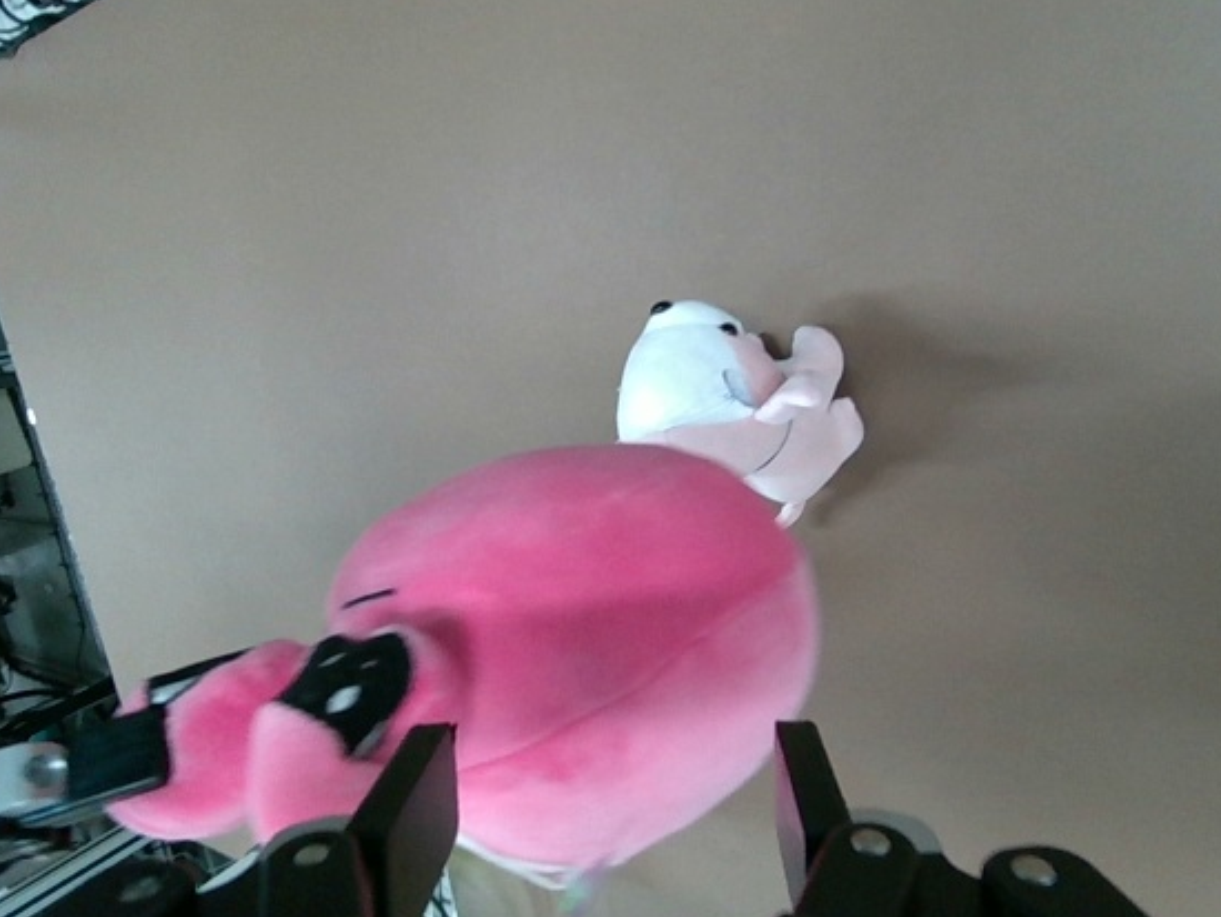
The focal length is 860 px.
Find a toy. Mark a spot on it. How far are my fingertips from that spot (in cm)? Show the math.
Where the fingertips would meet: at (612, 758), depth: about 16.4 cm
Toy: at (600, 645), depth: about 22.5 cm
Ahead = object depth - fingertip depth = 22.5 - 16.4 = 6.1 cm
Right of the fingertips: about -0.7 cm
Down from the fingertips: about -0.7 cm
Total distance = sqrt(ahead^2 + right^2 + down^2) = sqrt(6.1^2 + (-0.7)^2 + (-0.7)^2) = 6.2 cm
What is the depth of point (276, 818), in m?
0.22
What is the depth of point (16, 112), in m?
1.15
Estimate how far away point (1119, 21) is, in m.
0.47
